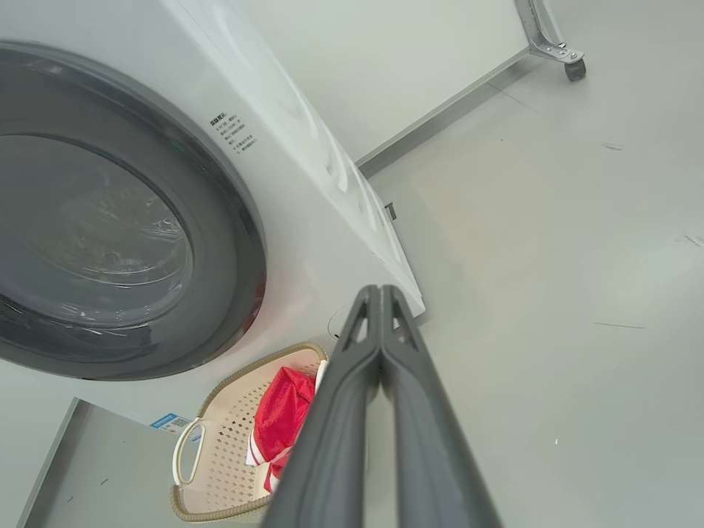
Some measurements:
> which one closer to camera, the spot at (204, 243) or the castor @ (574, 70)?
the spot at (204, 243)
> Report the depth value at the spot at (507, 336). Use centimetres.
51.3 centimetres
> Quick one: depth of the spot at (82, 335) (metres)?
0.510 metres
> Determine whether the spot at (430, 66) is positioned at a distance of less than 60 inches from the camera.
yes
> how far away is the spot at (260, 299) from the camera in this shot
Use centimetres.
46.7 centimetres
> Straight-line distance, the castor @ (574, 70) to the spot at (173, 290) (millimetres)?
926 millimetres
